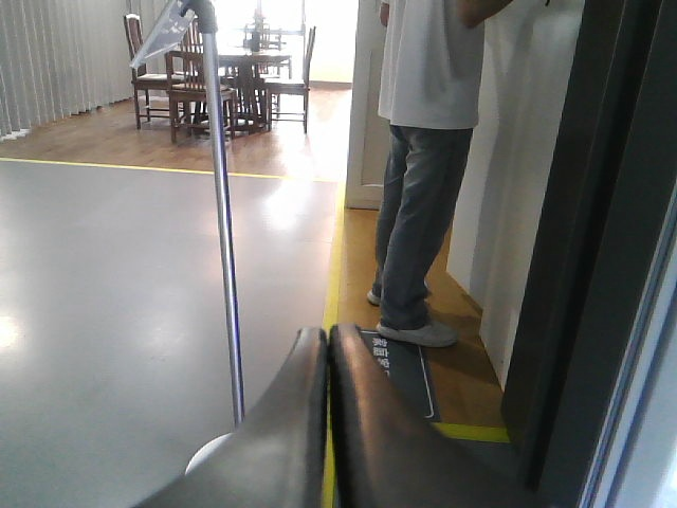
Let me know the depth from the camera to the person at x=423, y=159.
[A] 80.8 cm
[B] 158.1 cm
[B]
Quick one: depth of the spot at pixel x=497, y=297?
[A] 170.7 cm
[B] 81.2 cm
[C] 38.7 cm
[A]
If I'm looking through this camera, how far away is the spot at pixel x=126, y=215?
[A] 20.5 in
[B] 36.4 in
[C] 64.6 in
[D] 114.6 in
[D]
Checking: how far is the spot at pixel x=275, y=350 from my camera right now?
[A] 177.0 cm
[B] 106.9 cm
[A]
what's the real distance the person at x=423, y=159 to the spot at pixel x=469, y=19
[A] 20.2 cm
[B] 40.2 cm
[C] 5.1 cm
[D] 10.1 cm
[B]
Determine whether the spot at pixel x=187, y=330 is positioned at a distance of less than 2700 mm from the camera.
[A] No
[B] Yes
[B]
